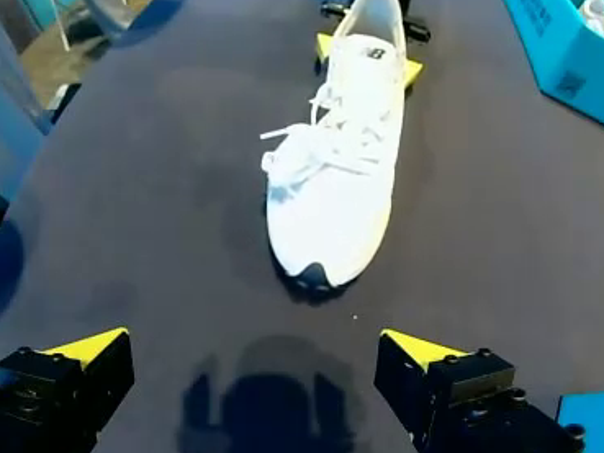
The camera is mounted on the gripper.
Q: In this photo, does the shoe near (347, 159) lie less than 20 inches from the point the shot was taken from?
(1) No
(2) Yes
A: 2
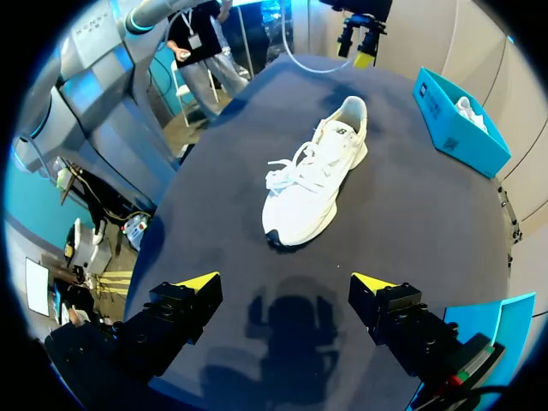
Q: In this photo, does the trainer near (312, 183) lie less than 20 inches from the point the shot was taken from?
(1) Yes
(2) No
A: 1
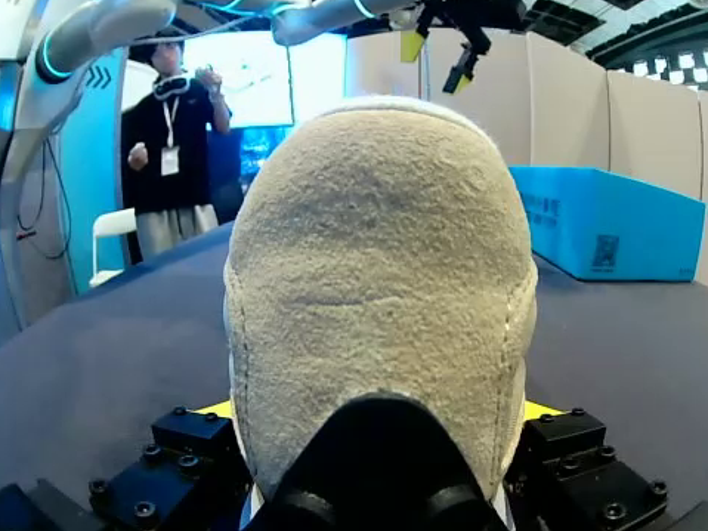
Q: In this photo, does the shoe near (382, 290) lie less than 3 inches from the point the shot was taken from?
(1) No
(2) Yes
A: 2
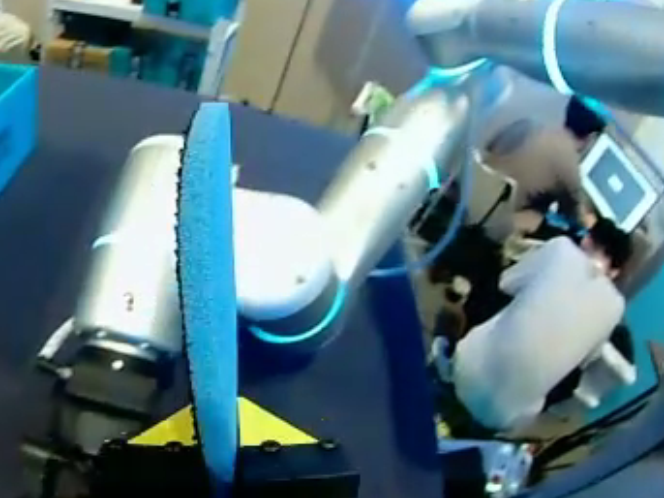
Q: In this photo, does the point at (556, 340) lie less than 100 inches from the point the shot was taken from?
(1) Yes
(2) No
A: 1
